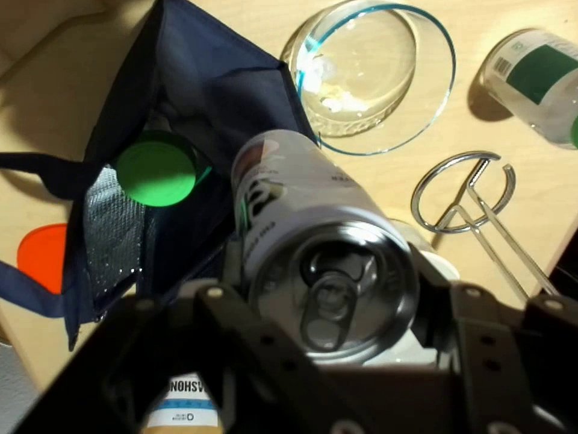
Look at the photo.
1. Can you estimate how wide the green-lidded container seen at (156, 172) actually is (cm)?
Something like 6 cm.
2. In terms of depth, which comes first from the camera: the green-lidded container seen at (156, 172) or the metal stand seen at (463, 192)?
The green-lidded container is closer.
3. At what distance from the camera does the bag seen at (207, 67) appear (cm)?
Estimated at 40 cm.
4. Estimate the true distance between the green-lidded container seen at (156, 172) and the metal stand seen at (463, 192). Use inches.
Roughly 18 in.
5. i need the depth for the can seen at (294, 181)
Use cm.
The camera is 17 cm from the can seen at (294, 181).
